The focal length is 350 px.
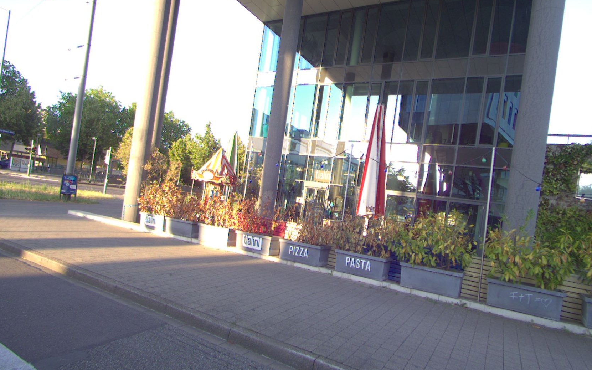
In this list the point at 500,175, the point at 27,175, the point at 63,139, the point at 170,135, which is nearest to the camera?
the point at 500,175

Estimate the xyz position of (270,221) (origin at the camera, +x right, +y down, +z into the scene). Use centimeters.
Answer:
(-59, 84, 832)

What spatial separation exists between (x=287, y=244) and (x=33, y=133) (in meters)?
57.6

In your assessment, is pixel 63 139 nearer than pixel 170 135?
Yes

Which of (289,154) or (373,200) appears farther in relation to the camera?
(289,154)

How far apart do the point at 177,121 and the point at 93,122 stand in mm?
18844

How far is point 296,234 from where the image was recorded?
7.96 metres

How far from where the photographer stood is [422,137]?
14.8 meters

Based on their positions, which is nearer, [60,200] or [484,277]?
[484,277]

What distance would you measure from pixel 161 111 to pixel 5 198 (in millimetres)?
7552

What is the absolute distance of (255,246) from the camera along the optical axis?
7809 mm

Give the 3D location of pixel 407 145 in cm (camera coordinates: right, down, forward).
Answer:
(476, -160, 1503)

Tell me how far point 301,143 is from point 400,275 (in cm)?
1187

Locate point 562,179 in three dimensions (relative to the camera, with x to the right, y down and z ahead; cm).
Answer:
(1250, -26, 1629)

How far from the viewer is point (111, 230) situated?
9.48 meters

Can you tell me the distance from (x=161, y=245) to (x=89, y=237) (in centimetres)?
158

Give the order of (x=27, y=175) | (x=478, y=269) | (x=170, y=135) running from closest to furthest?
(x=478, y=269) < (x=27, y=175) < (x=170, y=135)

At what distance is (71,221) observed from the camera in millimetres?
10373

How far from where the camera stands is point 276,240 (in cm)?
785

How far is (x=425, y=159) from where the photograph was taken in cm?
1464

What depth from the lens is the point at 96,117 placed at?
58785 mm

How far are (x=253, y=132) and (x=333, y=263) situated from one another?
13381mm

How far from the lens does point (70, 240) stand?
741cm
